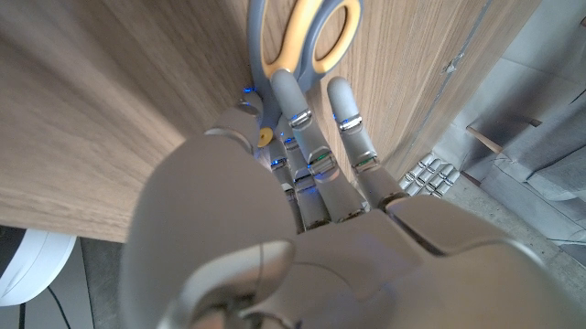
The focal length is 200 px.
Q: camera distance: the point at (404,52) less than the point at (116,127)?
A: no
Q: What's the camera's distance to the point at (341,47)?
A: About 11.5 cm from the camera.
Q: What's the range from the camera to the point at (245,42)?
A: The depth is 9.2 cm.
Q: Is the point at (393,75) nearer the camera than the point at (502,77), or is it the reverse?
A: The point at (393,75), by the look of it.
